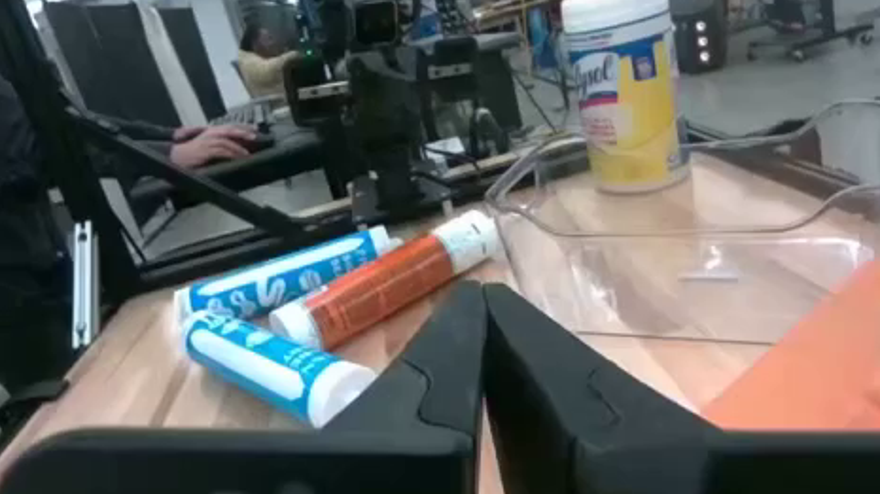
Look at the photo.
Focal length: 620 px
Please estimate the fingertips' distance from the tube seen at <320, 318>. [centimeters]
About 40.7 cm
